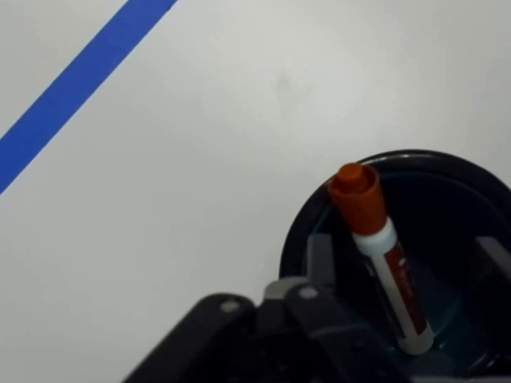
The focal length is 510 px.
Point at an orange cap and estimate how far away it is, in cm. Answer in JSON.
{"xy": [354, 185], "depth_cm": 18.3}
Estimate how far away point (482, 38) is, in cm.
29.9
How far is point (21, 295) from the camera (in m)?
0.288
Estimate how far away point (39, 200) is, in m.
0.295
